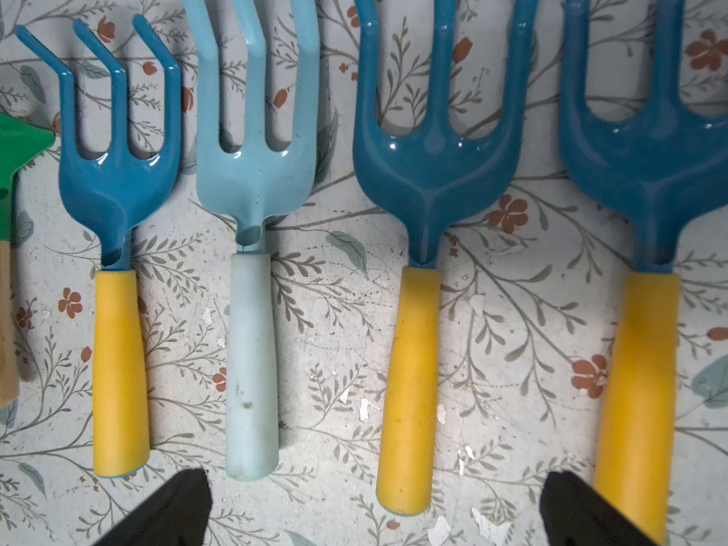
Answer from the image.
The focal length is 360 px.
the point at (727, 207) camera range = 5.5 inches
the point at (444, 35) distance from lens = 6.2 inches
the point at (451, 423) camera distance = 6.8 inches
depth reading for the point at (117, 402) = 7.7 inches
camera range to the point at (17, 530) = 9.8 inches
